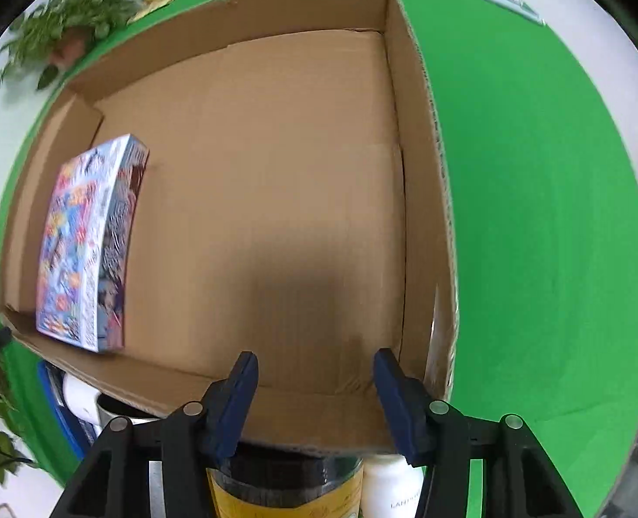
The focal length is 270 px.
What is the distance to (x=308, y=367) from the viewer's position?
13.4 cm

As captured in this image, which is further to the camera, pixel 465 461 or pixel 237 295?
pixel 237 295

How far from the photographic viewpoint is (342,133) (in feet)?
0.513

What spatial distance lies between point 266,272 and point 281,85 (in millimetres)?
144

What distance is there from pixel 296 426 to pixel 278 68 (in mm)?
243

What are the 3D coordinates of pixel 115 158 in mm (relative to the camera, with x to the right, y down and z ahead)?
(-161, -87, 159)

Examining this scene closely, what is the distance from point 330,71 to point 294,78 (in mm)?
28

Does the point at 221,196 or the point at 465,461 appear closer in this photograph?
the point at 465,461

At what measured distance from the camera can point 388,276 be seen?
136mm

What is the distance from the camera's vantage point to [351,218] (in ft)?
0.477

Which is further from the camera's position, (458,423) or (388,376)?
(388,376)

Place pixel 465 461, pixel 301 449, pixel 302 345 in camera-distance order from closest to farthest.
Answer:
1. pixel 465 461
2. pixel 301 449
3. pixel 302 345

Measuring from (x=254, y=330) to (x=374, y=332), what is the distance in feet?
0.216

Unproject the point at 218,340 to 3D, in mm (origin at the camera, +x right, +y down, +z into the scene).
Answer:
(-59, 47, 144)

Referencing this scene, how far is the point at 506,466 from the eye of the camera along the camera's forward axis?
0.040 m

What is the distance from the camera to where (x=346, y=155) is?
0.153 metres

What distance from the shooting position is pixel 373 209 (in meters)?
0.145

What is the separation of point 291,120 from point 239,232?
83 millimetres

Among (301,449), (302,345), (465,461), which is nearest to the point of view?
(465,461)

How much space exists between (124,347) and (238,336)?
0.105m

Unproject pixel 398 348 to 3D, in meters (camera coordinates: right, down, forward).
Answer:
(0.041, 0.045, 0.128)

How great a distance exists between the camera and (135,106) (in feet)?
0.662

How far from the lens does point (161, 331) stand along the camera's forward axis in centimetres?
15.2
